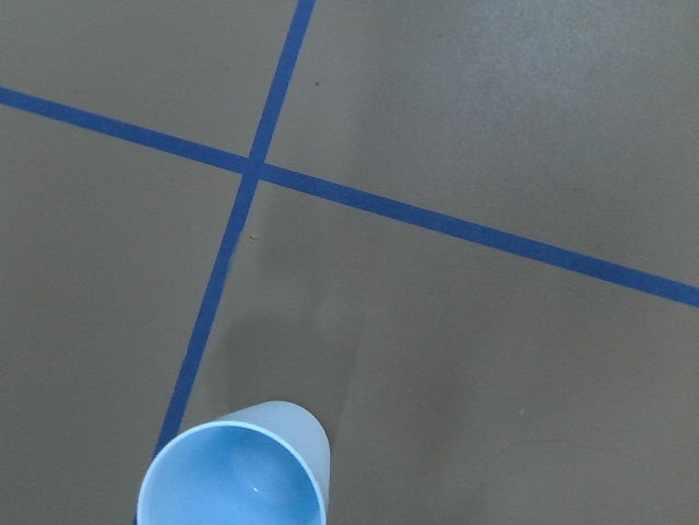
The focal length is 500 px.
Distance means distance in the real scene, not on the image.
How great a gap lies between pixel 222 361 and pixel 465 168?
17.3cm

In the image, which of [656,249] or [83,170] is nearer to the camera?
[656,249]

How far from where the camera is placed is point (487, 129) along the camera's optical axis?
27.4 cm

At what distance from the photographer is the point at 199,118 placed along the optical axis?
11.53 inches

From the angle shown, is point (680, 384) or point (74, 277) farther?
point (74, 277)

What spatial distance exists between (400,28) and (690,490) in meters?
0.29

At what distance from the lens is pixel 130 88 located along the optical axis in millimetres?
298

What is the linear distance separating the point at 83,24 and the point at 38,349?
0.20 metres

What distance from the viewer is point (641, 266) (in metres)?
0.26

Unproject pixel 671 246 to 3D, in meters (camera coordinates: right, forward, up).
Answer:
(0.168, 0.262, 0.007)

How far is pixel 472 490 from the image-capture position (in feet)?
0.88

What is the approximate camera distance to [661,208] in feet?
0.86

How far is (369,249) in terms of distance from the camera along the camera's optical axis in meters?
0.28

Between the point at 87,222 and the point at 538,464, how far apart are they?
28.8 centimetres

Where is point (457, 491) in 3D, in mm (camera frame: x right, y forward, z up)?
(57, 270, -124)

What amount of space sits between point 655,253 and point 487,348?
0.329 ft

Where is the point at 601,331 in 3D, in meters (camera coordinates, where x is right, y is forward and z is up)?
(0.132, 0.264, -0.037)

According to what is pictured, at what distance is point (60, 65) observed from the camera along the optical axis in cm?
30.4

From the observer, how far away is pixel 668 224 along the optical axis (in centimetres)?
26.3

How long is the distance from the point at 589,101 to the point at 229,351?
0.24 metres
